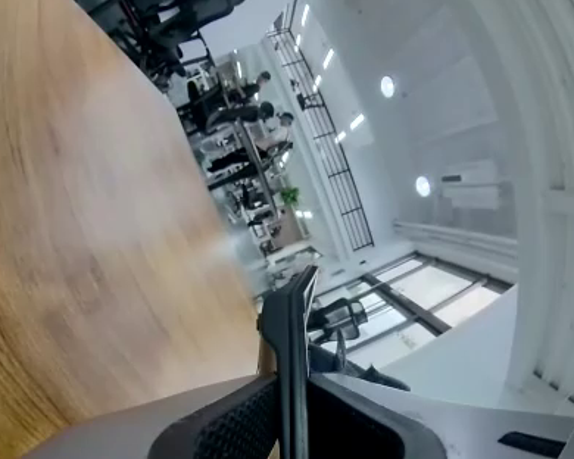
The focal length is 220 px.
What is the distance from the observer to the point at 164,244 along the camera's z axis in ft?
1.156

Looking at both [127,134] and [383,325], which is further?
[383,325]

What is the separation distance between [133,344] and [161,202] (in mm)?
297

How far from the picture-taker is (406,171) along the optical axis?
607.0 centimetres

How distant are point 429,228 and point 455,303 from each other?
8.039 feet

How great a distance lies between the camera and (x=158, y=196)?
1.340ft

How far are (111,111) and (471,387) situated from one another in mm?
3433

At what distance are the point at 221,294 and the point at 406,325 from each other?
4.234 metres

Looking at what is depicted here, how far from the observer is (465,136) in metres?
3.911

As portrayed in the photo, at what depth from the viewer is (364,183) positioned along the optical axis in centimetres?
676.3

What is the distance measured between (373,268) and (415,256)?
1.441 meters

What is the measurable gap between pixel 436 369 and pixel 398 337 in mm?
1267

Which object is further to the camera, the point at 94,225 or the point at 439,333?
the point at 439,333

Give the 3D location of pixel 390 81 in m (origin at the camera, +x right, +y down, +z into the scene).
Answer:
(2.656, -3.956, 5.142)

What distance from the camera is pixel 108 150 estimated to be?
0.279 meters

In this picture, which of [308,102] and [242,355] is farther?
[308,102]

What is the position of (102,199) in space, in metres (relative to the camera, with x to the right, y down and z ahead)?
(-0.227, -0.045, 0.233)

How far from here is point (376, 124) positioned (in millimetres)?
6423

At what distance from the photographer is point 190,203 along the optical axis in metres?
0.601

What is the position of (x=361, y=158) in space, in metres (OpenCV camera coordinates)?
(2.259, -2.233, 6.656)

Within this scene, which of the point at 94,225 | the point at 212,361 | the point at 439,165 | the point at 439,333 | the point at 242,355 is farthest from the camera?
the point at 439,165

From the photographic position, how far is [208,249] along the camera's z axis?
22.85 inches

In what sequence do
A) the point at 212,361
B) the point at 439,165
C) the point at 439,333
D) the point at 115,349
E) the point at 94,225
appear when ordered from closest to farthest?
1. the point at 115,349
2. the point at 94,225
3. the point at 212,361
4. the point at 439,333
5. the point at 439,165
